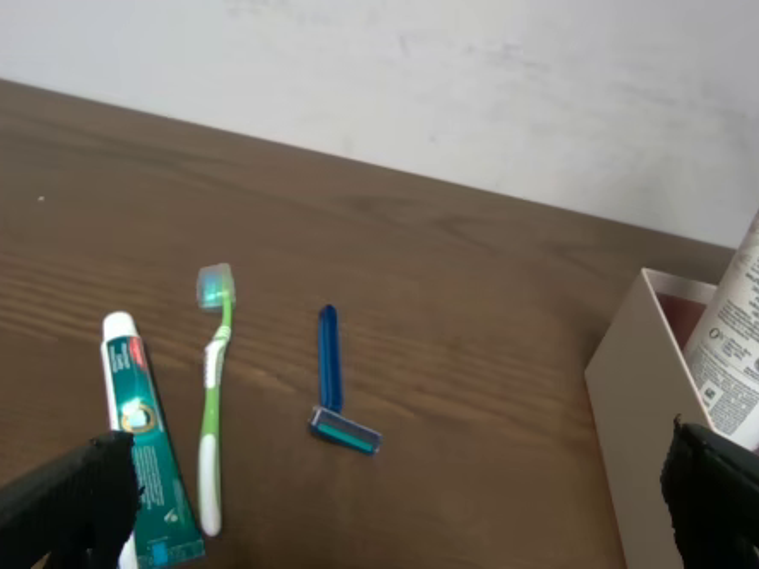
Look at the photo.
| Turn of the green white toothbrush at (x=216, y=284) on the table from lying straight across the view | 75 deg |
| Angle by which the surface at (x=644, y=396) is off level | 89 deg |
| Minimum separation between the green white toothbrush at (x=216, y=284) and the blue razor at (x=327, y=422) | 5 centimetres |
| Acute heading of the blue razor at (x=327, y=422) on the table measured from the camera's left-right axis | 71 deg |
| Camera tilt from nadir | 55 deg |
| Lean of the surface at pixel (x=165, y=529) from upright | 73 deg |
